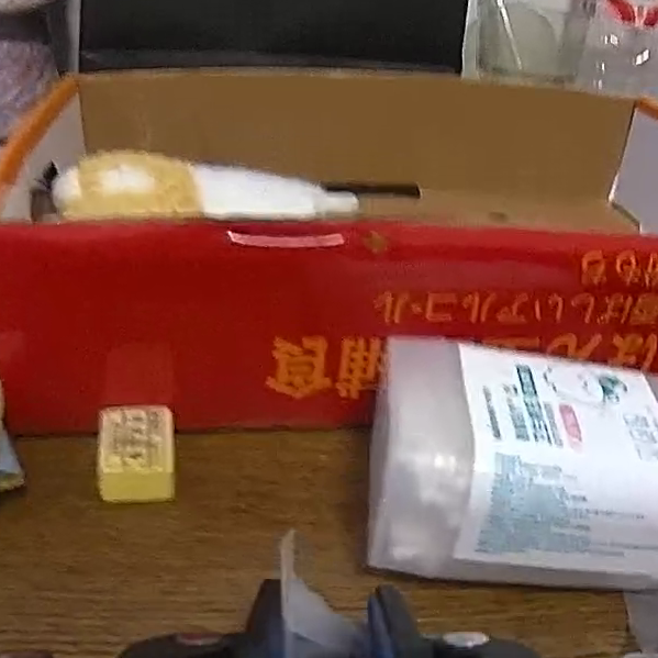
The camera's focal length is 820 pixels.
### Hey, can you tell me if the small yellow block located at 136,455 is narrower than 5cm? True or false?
True

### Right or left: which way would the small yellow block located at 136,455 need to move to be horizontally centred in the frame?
right

